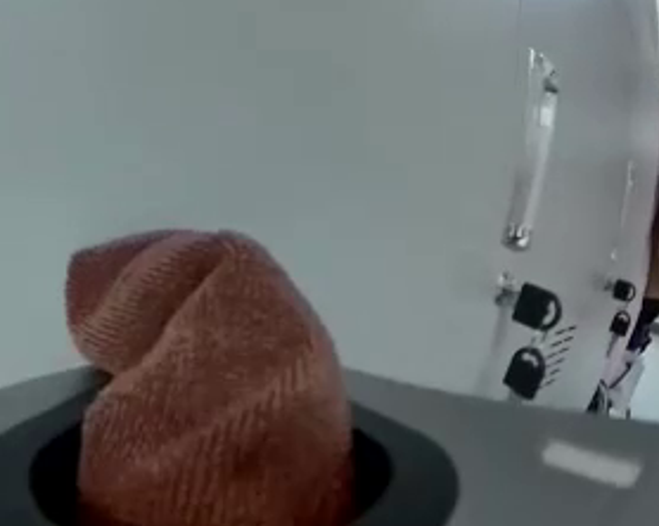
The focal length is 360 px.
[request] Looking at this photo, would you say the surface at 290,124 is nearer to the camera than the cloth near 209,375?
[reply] No.
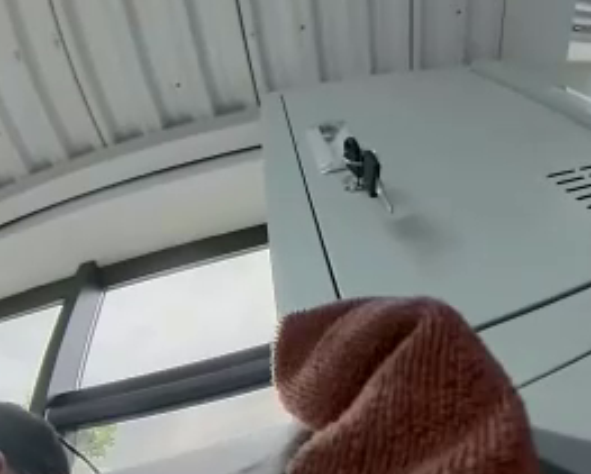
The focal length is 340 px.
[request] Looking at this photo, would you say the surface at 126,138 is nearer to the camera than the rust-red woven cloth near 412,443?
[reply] No.
